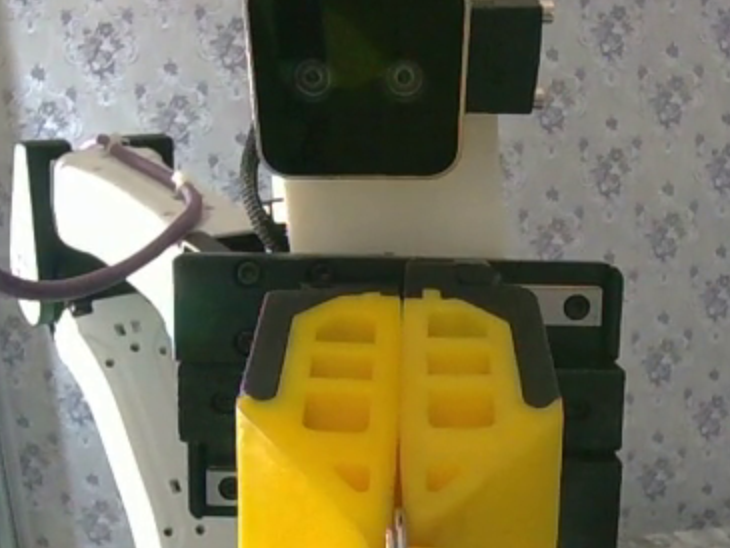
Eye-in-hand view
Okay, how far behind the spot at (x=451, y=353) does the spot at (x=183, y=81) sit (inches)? ~22.7 inches
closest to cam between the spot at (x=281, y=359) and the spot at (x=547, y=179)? the spot at (x=281, y=359)
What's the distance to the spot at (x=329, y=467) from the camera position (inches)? ~4.2 inches
